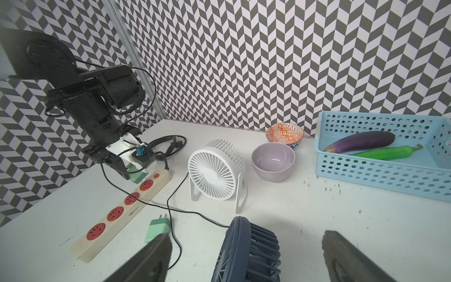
The straight-line distance between the gripper tips and the navy desk fan at (244,252) is 4 inches.
